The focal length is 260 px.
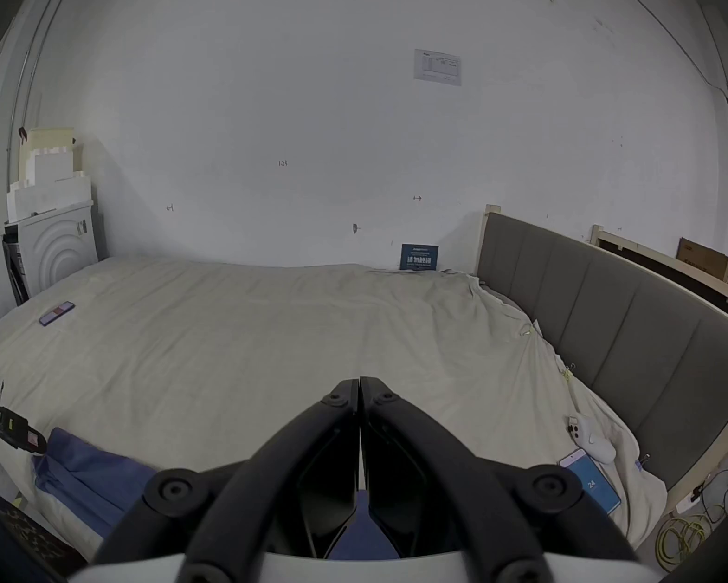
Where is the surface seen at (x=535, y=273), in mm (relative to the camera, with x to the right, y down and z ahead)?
(527, -44, 702)

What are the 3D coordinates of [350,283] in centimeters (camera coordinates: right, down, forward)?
(-5.1, -2.9, 100.0)

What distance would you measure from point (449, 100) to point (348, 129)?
1.596 feet

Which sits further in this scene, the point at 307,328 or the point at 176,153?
the point at 176,153

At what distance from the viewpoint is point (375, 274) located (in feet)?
3.646

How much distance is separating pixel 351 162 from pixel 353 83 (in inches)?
14.40

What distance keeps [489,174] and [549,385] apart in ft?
3.247

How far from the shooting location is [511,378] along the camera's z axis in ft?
1.673

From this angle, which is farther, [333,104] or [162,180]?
[162,180]

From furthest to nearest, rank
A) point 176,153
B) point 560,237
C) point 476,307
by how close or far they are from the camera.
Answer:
point 176,153
point 476,307
point 560,237

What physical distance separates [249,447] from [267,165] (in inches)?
42.92

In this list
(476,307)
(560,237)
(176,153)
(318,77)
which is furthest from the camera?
(176,153)

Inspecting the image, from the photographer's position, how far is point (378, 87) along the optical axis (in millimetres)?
911

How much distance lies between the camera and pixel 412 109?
3.141 ft

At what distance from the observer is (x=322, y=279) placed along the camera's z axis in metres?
1.022

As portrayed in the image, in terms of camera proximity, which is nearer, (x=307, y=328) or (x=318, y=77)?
(x=307, y=328)

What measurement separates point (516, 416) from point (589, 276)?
36.7 centimetres

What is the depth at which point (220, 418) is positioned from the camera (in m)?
0.401

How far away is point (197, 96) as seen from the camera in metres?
0.867

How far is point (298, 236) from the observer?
46.37 inches

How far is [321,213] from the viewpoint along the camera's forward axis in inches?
44.86

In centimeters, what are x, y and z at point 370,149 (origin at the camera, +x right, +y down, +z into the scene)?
(2.6, -61.2, 102.9)

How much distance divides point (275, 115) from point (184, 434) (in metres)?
1.189
